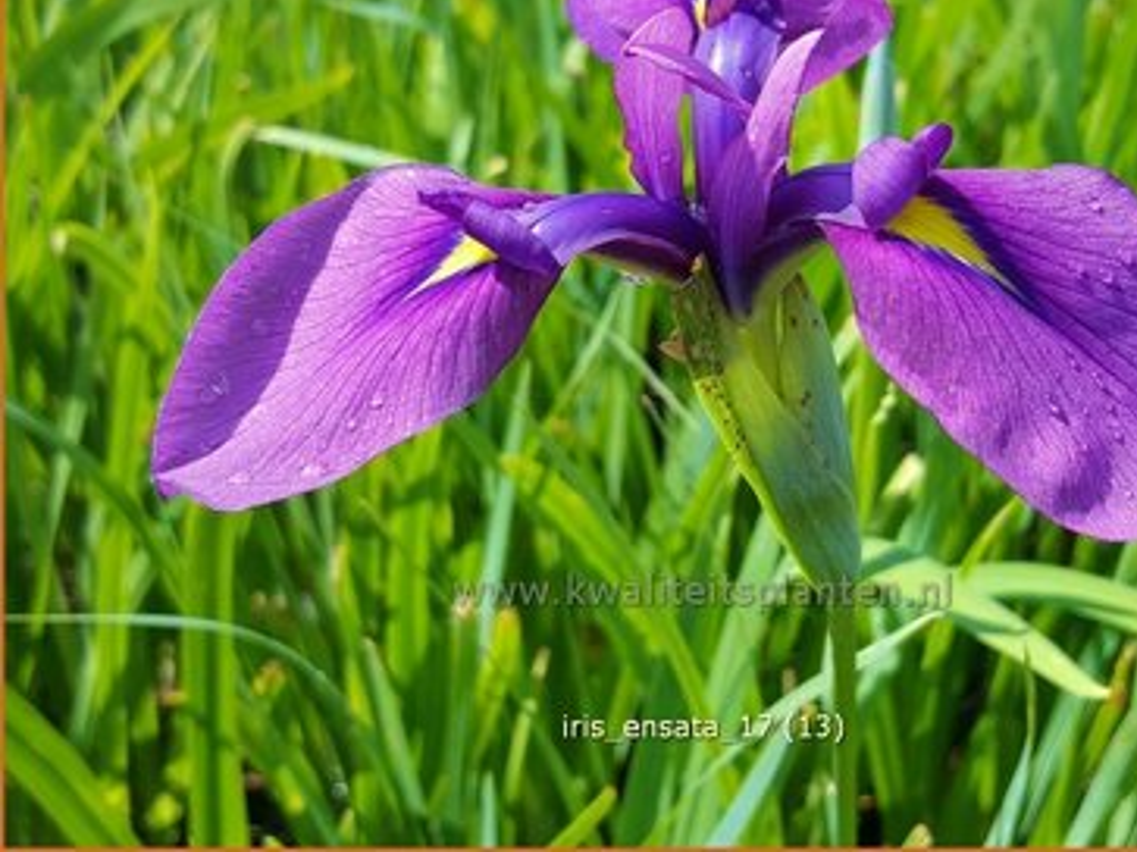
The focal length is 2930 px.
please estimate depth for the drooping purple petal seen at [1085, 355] 34.8 centimeters
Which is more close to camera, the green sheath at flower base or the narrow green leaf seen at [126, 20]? the green sheath at flower base
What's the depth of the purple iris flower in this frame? 35.5 centimeters
